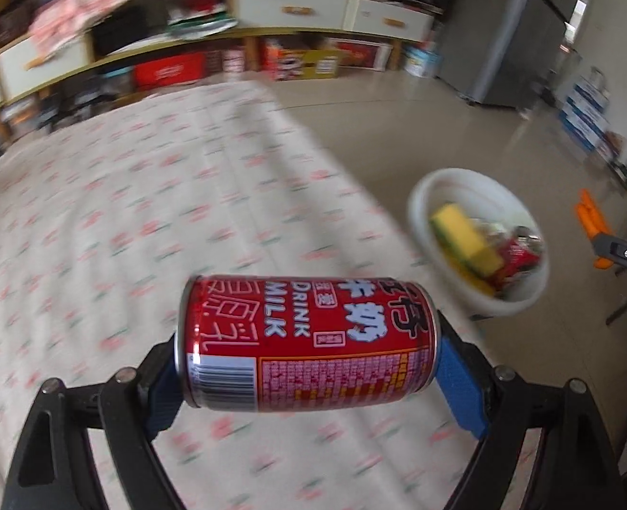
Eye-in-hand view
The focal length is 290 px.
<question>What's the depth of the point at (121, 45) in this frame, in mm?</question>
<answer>659</answer>
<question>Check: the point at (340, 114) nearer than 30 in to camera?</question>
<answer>No.</answer>
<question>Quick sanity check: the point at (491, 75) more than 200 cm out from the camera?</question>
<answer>No.</answer>
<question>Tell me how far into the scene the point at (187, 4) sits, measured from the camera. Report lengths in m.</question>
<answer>0.692</answer>
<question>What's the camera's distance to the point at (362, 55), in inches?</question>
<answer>44.8</answer>
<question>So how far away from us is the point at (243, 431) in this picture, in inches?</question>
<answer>5.4</answer>
